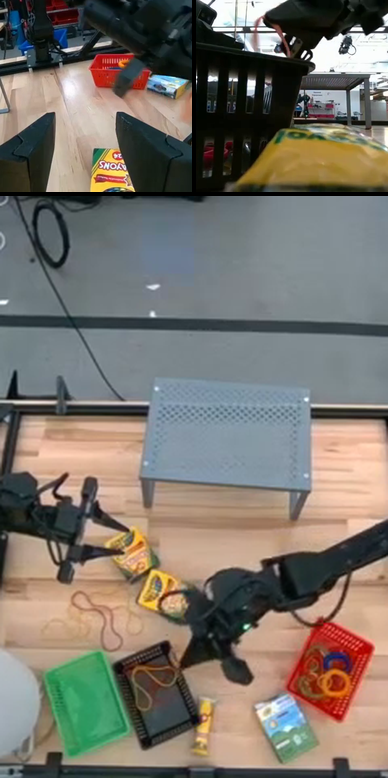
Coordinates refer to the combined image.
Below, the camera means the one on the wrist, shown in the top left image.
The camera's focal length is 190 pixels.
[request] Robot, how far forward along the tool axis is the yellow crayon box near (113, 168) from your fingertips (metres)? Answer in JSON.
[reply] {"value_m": 0.109}
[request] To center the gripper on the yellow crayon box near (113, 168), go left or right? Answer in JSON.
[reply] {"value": "right"}
